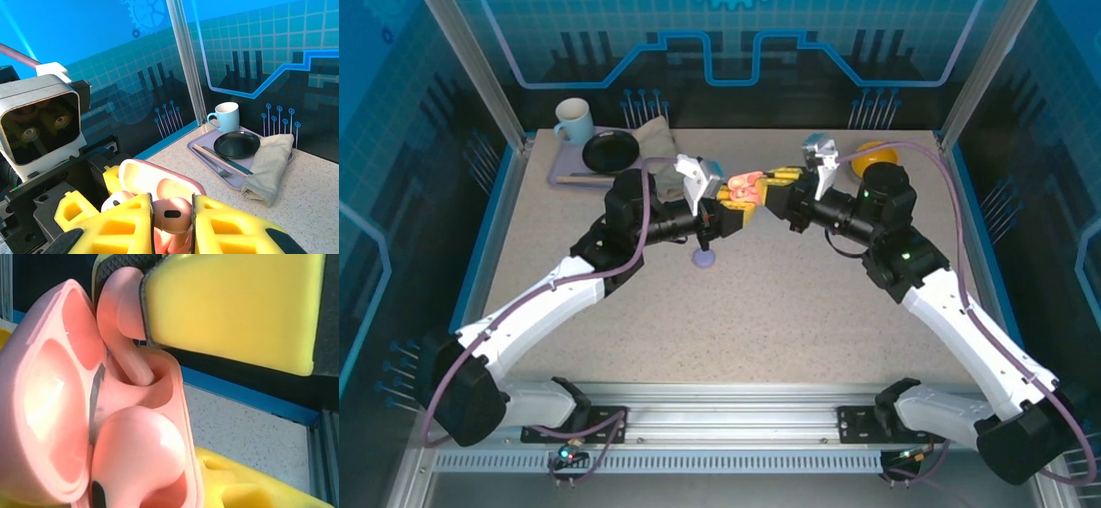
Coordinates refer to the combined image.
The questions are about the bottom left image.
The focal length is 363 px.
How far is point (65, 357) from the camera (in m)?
0.066
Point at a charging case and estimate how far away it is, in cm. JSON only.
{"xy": [23, 435], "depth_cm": 4.2}
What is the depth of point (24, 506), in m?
0.063
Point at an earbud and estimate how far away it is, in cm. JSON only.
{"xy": [119, 305], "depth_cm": 8.2}
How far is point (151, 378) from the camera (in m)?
0.093
